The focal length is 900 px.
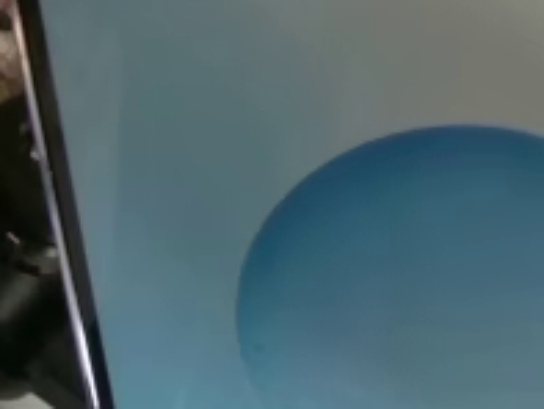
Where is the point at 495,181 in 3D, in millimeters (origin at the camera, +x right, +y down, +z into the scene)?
(19, -2, 73)

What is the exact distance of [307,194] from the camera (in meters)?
0.08

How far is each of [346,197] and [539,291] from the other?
0.062 ft

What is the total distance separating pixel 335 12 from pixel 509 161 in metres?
0.02

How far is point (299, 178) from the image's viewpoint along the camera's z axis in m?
0.08

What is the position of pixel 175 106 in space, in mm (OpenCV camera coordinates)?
(-7, -8, 75)

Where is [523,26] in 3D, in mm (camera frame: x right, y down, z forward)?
(20, -14, 67)

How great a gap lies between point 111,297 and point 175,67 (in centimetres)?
2.2

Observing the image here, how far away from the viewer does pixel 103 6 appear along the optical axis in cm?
7.3

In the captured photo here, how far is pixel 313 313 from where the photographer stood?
81mm

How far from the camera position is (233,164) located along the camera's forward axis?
7.6 centimetres

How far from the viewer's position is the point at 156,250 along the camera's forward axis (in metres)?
0.08

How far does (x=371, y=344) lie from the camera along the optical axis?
81 millimetres

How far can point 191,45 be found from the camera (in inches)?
2.87

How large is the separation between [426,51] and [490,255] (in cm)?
1.9

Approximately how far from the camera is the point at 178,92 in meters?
0.07
